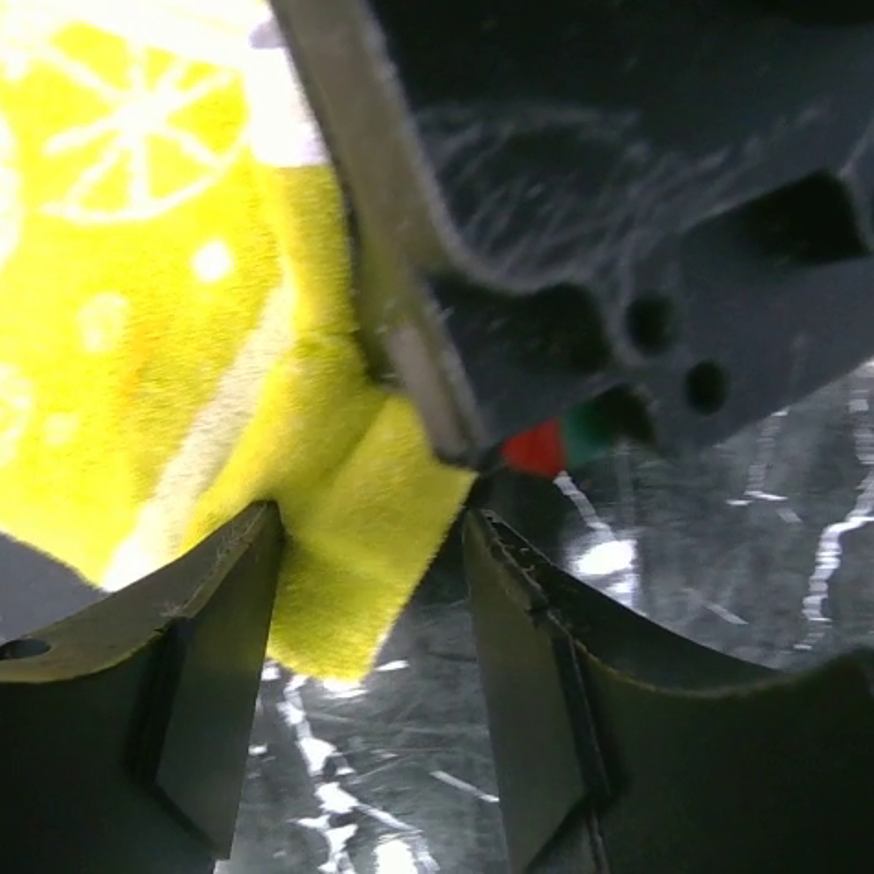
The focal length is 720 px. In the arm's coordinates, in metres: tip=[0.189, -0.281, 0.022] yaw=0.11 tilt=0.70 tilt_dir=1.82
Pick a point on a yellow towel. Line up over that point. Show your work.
Yellow towel: pixel (72, 267)
Spot straight below the gripper: (367, 532)
Error right in the picture: about -0.062 m
Error up in the picture: about 0.053 m
Picture right, in the arm's axes = (cos(yaw), sin(yaw)) = (cos(0.11), sin(0.11)) = (0.994, 0.110)
Picture up, in the arm's axes = (-sin(yaw), cos(yaw)) = (-0.110, 0.994)
Move = error right * picture right + error up * picture up = -0.062 * (0.994, 0.110) + 0.053 * (-0.110, 0.994) = (-0.067, 0.046) m
Goal = tip + move = (0.189, -0.281) + (-0.067, 0.046) = (0.122, -0.235) m
Length of the move = sqrt((-0.067)^2 + 0.046^2) = 0.081 m
Lined up before the move (within 0.02 m)? 0.081 >= 0.02, so no
